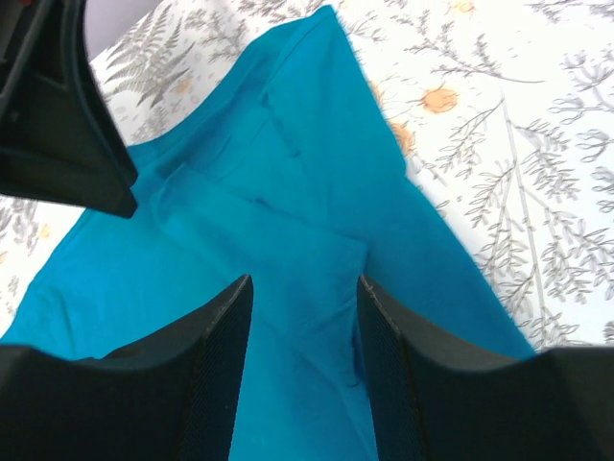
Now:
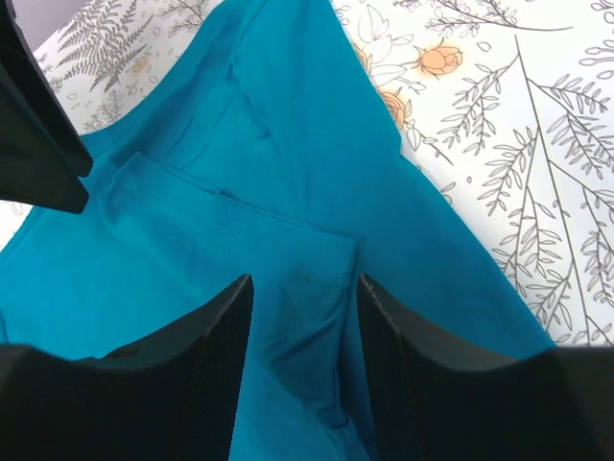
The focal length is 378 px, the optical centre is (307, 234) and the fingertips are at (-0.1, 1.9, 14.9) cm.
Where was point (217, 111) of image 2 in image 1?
[252, 131]
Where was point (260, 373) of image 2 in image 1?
[289, 345]
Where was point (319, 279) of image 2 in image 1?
[338, 273]
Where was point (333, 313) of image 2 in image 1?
[348, 300]
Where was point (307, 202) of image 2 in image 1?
[328, 211]
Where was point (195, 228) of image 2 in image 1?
[233, 228]
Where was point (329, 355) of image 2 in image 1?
[346, 332]
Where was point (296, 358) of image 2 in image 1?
[318, 334]
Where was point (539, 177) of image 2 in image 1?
[513, 199]
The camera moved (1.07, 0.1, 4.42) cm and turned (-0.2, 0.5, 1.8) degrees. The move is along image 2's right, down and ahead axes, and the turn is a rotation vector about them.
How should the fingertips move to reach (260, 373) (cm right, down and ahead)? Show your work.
Same point in image 1: (289, 345)
Lens distortion: small
Corrected for the turn = (289, 345) rotated by (0.2, -0.5, -1.8) degrees = (289, 344)
Disparity in x = 289 - 260 = 29 px
Pixels from centre = 289 - 307 = -18 px
Depth = (focal length · move right - pixels from centre · move ahead) / disparity = (378 · 1.07 - (-18) · 4.42) / 29 = (404.46 - (-79.56)) / 29 = 484.02 / 29 = 16.7 cm
Right of the camera = (x - centre x) · depth / focal length = (260 - 307) · 16.7 / 378 = -2.1 cm
Down from the camera = (y - centre y) · depth / focal length = (373 - 234) · 16.7 / 378 = 6.1 cm
From the fingertips = (right, down, depth) - fingertips = (-2.1, 6.1, 16.7) - (-0.1, 1.9, 14.9) = (-2.0, 4.2, 1.8) cm
Between the fingers? no
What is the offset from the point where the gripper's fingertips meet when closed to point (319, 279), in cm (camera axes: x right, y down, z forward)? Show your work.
Same point in image 1: (338, 273)
Lens distortion: small
Corrected for the turn = (338, 273) rotated by (0.2, -0.5, -1.8) degrees = (336, 271)
Disparity in x = 336 - 319 = 17 px
Pixels from centre = 336 - 307 = 29 px
Depth = (focal length · move right - pixels from centre · move ahead) / disparity = (378 · 1.07 - 29 · 4.42) / 17 = (404.46 - 128.18) / 17 = 276.28 / 17 = 16.3 cm
Right of the camera = (x - centre x) · depth / focal length = (319 - 307) · 16.3 / 378 = 0.5 cm
Down from the camera = (y - centre y) · depth / focal length = (279 - 234) · 16.3 / 378 = 1.9 cm
From the fingertips = (right, down, depth) - fingertips = (0.5, 1.9, 16.3) - (-0.1, 1.9, 14.9) = (0.6, 0.0, 1.4) cm
Between the fingers? maybe
